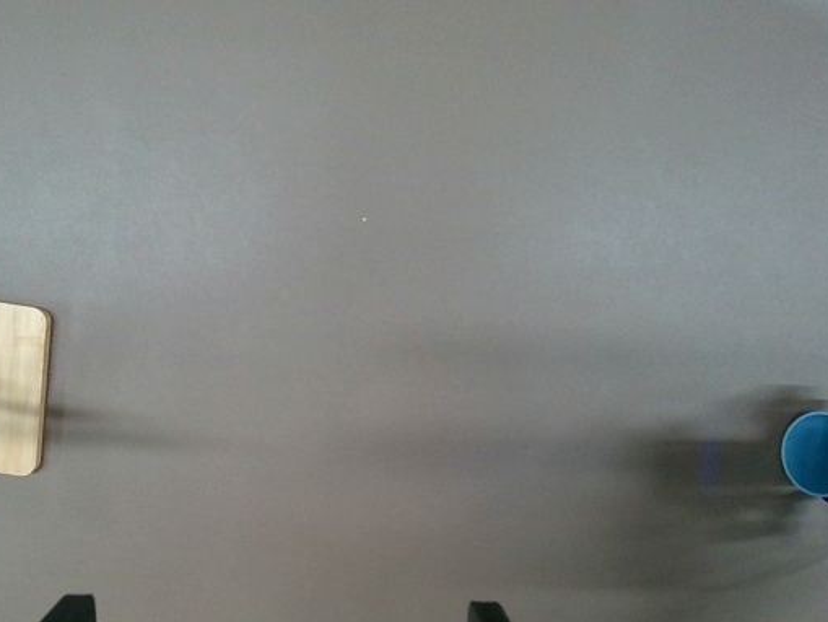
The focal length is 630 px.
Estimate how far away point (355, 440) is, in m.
0.608
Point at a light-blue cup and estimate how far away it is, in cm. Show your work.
Pixel: (810, 440)
Endpoints: (809, 412), (809, 494)
Size in pixels = 494 - 412 = 82 px
Actual size ~ 7.5 cm
Distance from the camera = focal length * actual size / size in pixels = 630 * 7.5 / 82 = 57.6 cm
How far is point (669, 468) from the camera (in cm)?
62.1
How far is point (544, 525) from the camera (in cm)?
62.8
